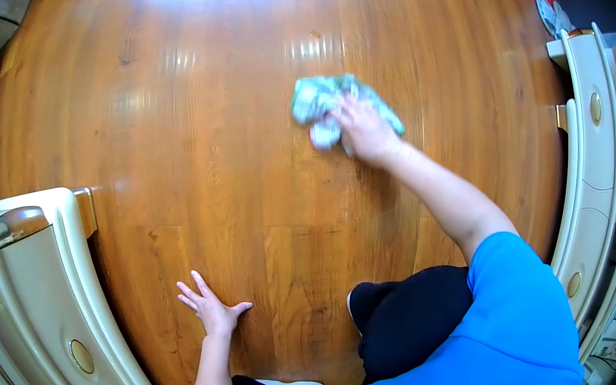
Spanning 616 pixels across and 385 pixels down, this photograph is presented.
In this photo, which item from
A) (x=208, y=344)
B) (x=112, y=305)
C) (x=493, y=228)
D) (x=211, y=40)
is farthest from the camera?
(x=112, y=305)

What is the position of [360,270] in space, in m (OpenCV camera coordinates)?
(0.115, 0.169, 0.507)

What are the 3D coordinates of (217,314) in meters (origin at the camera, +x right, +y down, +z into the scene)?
(-0.171, 0.234, 0.405)

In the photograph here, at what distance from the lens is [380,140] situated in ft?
1.282

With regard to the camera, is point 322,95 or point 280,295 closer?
point 322,95

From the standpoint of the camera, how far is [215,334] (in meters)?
0.377

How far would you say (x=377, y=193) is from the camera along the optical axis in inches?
18.85

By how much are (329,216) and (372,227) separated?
9.7 cm

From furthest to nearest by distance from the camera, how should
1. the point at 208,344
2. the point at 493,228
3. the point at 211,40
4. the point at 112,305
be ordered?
the point at 112,305 → the point at 211,40 → the point at 208,344 → the point at 493,228

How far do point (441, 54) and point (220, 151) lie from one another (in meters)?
0.543

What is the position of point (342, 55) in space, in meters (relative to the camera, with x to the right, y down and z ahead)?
(0.072, -0.270, 0.428)

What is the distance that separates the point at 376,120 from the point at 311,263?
304mm

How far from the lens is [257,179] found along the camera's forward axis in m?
0.447

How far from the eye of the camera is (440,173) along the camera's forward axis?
32.6 centimetres

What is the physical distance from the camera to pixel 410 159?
1.179ft

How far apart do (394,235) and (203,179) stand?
0.408m

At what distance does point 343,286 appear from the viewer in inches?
19.99

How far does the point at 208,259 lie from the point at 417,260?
0.469 m

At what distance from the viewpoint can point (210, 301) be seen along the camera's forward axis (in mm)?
422

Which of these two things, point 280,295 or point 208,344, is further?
point 280,295

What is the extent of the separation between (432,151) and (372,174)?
15.9cm

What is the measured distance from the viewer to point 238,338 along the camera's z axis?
0.497 m

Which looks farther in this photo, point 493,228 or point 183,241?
point 183,241
